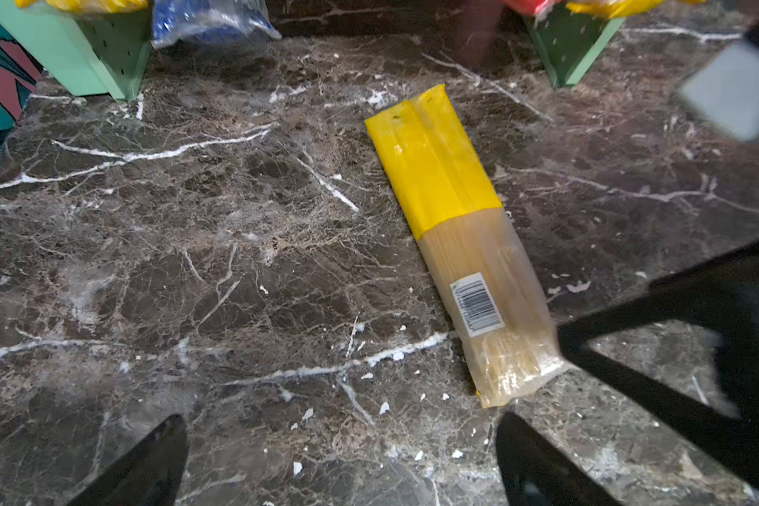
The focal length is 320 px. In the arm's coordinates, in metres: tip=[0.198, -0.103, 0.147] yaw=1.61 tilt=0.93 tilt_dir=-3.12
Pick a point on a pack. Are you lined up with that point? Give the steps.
Pack: pixel (438, 174)
Where the gripper would land if it went straight down: (332, 424)
Gap right in the picture ≈ 0.094 m
Gap up in the picture ≈ 0.184 m
Picture right, in the arm's axes = (cos(yaw), sin(yaw)) = (cos(1.61), sin(1.61)) = (-0.039, 0.999)
Picture up, in the arm's axes = (-sin(yaw), cos(yaw)) = (-0.999, -0.039)
Move = gap right * picture right + gap up * picture up = 0.094 * (-0.039, 0.999) + 0.184 * (-0.999, -0.039) = (-0.187, 0.087) m
Goal = tip + move = (0.198, -0.103) + (-0.187, 0.087) = (0.011, -0.016) m
Length of the move = sqrt((-0.187)^2 + 0.087^2) = 0.206 m
Lined up (within 0.02 m)? 0.206 >= 0.02, so no
